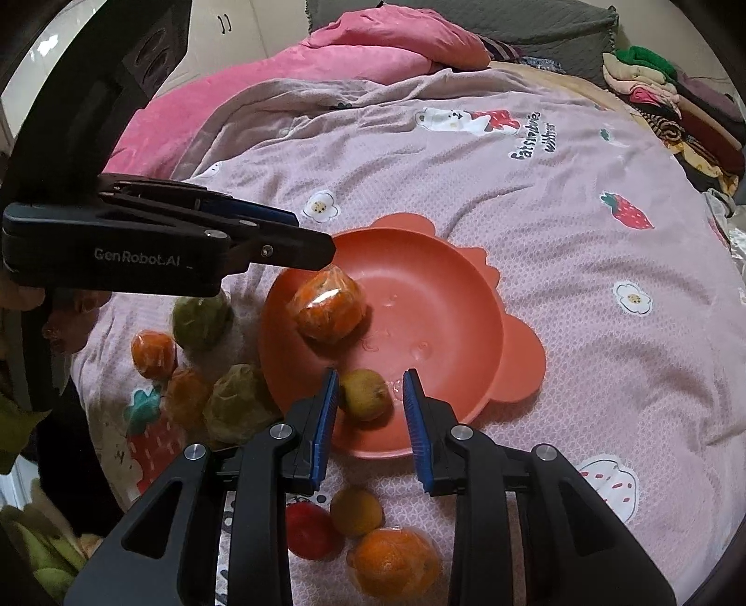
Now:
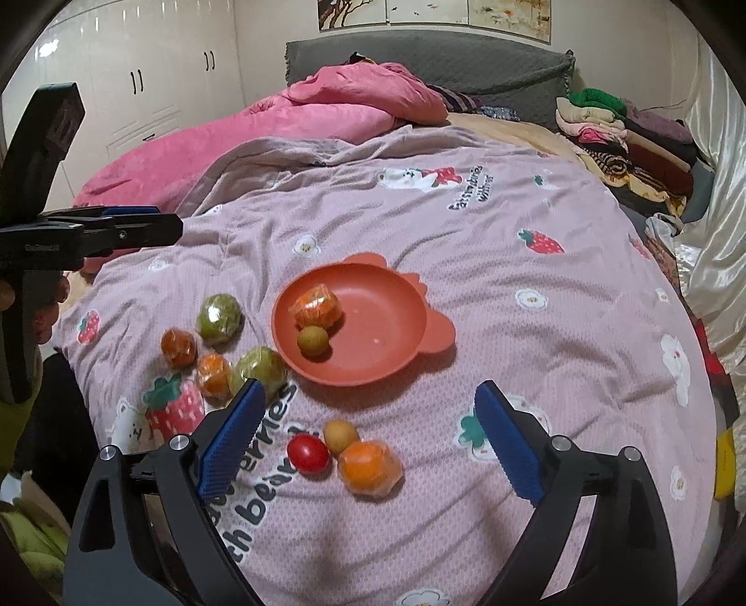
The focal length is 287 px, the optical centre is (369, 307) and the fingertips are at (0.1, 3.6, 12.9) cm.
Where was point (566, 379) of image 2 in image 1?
[663, 420]
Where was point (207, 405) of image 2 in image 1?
[184, 437]
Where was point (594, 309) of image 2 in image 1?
[695, 316]
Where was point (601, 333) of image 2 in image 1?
[705, 354]
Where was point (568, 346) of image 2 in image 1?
[673, 374]
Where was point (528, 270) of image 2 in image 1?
[627, 253]
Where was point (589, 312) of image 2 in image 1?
[691, 320]
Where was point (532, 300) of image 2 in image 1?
[634, 299]
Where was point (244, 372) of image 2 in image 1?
[217, 409]
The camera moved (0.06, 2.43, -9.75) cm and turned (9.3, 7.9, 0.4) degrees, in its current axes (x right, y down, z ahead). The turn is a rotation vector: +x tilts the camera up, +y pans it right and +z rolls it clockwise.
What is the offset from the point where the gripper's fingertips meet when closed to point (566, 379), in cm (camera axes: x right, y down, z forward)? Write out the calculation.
In image 1: (663, 420)
Lens distortion: too large to triangulate
Depth by eye ≈ 20.5 cm
Right of the camera ≈ 17.5 cm
Down from the camera ≈ 6.5 cm
From the fingertips = (right, down, depth) - fingertips = (17.5, 6.5, 20.5) - (0.1, 3.6, 12.9) = (17.4, 2.9, 7.6) cm
Between the fingers? no
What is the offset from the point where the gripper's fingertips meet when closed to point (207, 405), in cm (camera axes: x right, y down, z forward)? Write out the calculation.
In image 1: (184, 437)
Lens distortion: too large to triangulate
Depth by eye ≈ 21.3 cm
Right of the camera ≈ -14.4 cm
Down from the camera ≈ 8.7 cm
From the fingertips = (right, down, depth) - fingertips = (-14.4, 8.7, 21.3) - (0.1, 3.6, 12.9) = (-14.5, 5.1, 8.4) cm
Between the fingers? no
